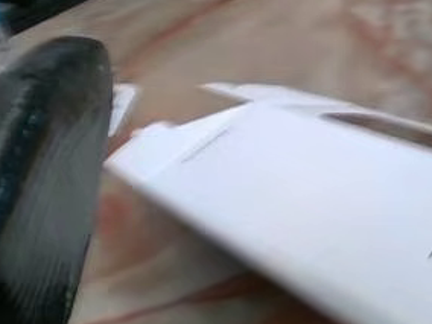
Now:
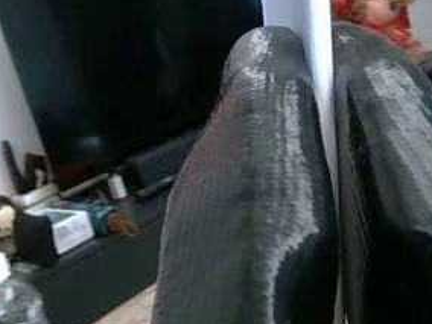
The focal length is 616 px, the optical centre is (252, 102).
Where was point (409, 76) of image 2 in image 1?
moved
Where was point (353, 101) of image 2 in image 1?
moved
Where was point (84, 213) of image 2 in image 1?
out of view
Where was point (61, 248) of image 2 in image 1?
out of view
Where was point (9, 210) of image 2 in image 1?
out of view
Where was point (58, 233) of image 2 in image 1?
out of view
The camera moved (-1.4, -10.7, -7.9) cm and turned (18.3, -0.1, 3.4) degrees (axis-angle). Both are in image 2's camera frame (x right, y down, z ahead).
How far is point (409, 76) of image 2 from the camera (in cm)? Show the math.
In image 1: it moved, so can't triangulate
Estimated depth ~ 7.3 cm
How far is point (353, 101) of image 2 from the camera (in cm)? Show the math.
In image 1: it moved, so can't triangulate
Estimated depth ~ 7.1 cm
